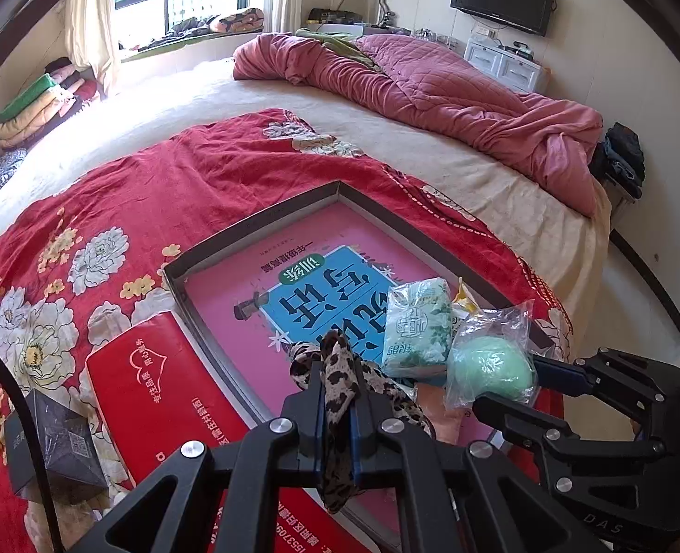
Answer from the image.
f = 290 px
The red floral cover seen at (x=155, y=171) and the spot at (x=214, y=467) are 494 mm apart.
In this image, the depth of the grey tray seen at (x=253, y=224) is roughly 284 mm.
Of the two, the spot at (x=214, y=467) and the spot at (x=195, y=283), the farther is the spot at (x=195, y=283).
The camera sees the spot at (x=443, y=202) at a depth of 363 mm.
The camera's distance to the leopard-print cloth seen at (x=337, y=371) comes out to 97 mm.
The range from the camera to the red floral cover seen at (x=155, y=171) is 393 mm.
